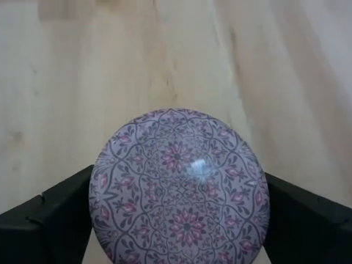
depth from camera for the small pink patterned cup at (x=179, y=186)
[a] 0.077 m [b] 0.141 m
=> [a]
